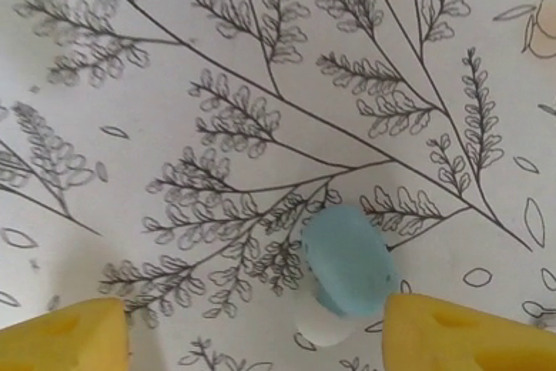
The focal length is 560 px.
Query: right of the claw: the pale-blue earbud at (x=345, y=263)?
Result: Yes.
Query: So how far away from us is the pale-blue earbud at (x=345, y=263) in this picture in meters?
Result: 0.11 m.
